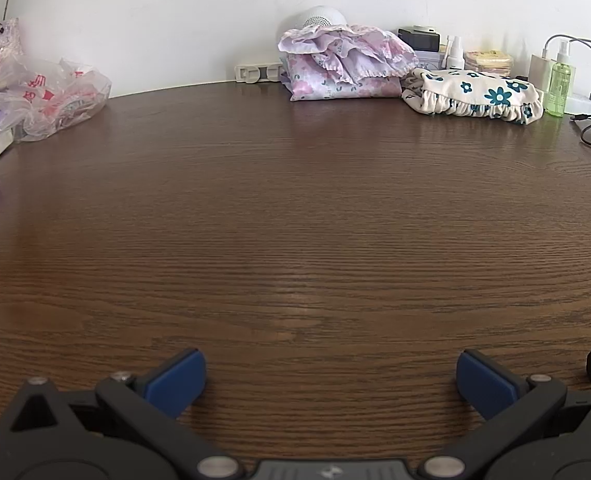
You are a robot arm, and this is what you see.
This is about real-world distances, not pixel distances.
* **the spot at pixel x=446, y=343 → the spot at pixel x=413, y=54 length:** 0.458 metres.
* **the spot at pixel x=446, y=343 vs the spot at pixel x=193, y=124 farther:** The spot at pixel x=193, y=124.
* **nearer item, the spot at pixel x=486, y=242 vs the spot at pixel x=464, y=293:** The spot at pixel x=464, y=293.
